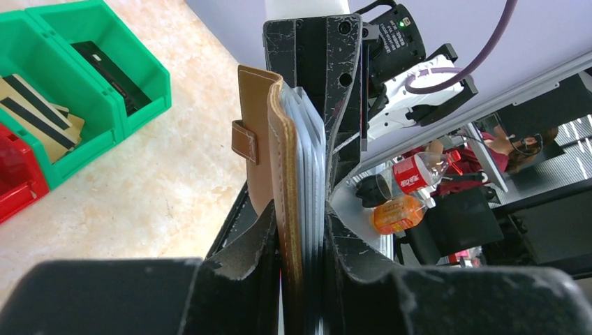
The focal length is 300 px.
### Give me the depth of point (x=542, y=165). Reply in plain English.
It's 167.0 in away.

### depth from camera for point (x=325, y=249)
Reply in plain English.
Depth: 4.1 in.

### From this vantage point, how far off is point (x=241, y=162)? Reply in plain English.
26.1 in.

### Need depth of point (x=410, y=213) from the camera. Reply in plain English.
It's roughly 37.4 in from the lens.

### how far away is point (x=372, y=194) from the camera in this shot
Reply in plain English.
It's 38.9 in away.

